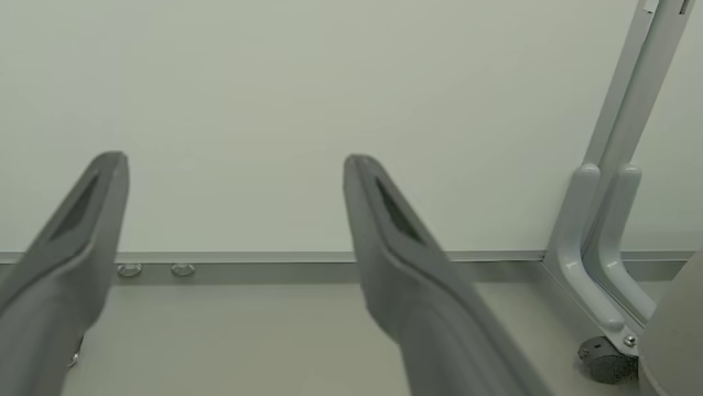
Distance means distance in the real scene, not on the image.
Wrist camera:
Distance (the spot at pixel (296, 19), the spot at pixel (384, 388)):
18.3 inches.
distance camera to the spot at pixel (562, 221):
34.9 inches.
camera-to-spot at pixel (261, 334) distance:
29.7 inches.
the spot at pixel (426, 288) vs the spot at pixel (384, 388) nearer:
The spot at pixel (426, 288).
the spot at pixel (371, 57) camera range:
26.6 inches.
